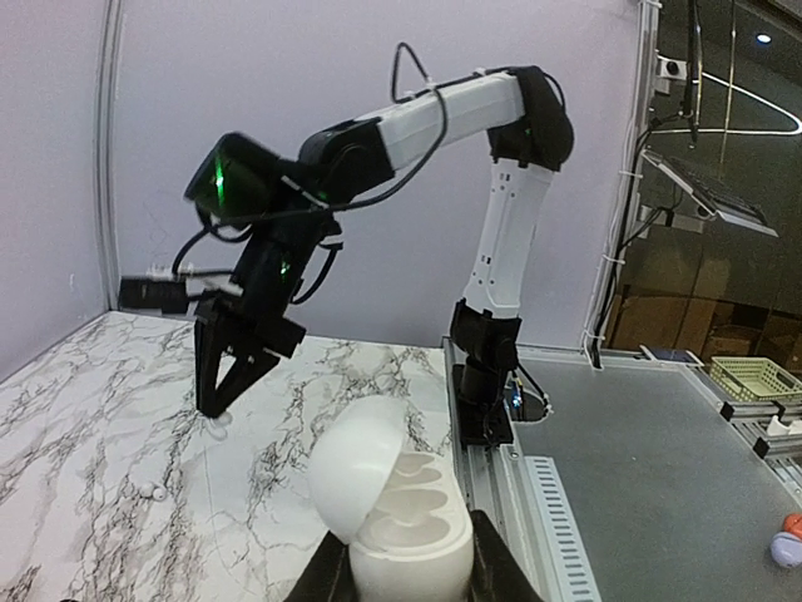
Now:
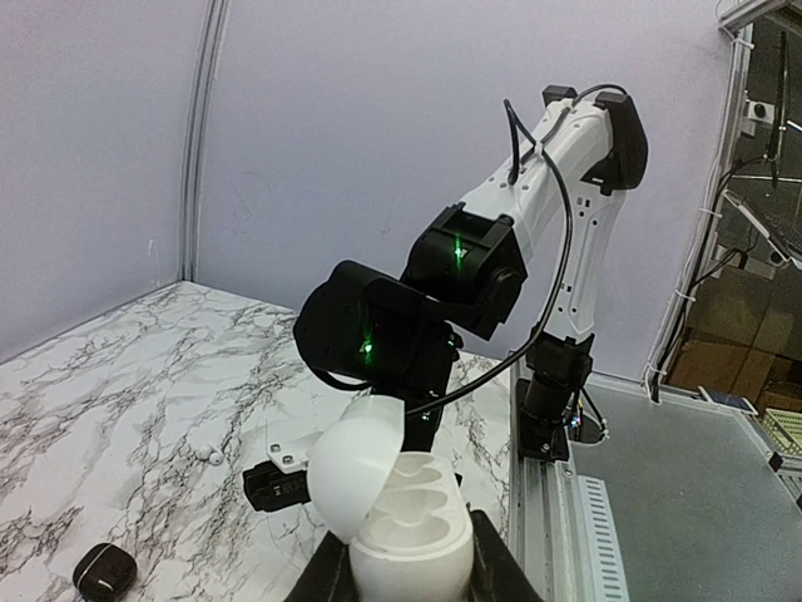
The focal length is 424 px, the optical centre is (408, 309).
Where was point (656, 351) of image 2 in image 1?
[591, 318]
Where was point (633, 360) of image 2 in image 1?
[570, 329]
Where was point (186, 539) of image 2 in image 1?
[142, 582]
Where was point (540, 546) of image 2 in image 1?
hidden
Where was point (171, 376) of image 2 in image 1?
[106, 415]
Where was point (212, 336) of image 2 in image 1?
[143, 366]
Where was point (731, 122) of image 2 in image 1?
[643, 82]
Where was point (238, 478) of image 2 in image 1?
[184, 511]
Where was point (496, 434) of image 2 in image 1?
[436, 426]
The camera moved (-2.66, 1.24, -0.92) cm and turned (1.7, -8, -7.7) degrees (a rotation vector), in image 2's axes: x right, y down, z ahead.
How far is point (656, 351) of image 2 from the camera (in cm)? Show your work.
Match in image 1: (591, 318)
Lens distortion: too large to triangulate
Estimated depth ≈ 71.5 cm
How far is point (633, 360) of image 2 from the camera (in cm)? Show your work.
Match in image 1: (570, 329)
Lens distortion: too large to triangulate
Estimated depth ≈ 73.1 cm
